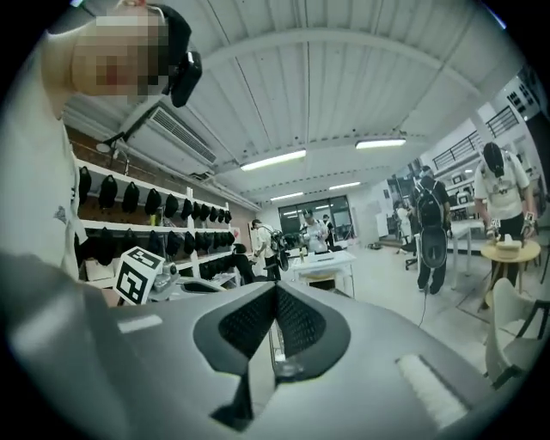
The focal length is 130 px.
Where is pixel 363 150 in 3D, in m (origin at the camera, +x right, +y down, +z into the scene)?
(2.130, -1.646, 2.607)

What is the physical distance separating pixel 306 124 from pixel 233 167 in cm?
165.2

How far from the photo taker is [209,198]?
2.994 metres

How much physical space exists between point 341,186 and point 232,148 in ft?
12.423

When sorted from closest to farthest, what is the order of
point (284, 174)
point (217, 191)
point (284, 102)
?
point (284, 102)
point (217, 191)
point (284, 174)

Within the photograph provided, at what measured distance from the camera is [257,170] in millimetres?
3137

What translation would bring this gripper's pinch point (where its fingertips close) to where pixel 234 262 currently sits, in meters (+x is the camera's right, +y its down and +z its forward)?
(-0.718, 0.706, 1.970)

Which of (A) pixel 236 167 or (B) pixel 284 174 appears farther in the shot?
(B) pixel 284 174

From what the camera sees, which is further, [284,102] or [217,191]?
[217,191]

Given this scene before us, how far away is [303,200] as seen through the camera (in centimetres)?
473.4

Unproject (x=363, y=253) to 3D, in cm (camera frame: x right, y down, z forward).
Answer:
(297.1, 124.1, 389.7)

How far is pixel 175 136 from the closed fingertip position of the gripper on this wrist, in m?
2.003

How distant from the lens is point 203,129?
154.6cm

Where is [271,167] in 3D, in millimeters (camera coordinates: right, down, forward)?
(-141, -1256, 3064)

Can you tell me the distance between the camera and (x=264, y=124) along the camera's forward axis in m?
1.716

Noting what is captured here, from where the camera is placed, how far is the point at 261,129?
5.968 ft

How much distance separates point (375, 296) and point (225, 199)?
419.5 cm

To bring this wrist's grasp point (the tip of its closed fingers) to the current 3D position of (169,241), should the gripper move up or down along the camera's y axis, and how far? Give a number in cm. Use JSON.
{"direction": "down", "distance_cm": 18.3}

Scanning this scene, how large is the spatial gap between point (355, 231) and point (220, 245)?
493.7cm

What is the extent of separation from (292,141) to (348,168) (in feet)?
7.793

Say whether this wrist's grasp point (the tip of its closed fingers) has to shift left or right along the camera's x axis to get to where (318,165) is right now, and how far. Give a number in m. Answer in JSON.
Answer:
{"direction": "right", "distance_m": 1.125}

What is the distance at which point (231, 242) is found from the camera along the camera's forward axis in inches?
89.49

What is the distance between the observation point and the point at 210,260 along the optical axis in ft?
5.721

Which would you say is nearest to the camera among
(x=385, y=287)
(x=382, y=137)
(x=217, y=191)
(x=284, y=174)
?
(x=385, y=287)

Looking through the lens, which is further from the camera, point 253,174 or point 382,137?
point 253,174

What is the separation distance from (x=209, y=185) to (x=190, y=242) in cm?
174.1

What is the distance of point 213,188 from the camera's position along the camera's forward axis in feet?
9.356
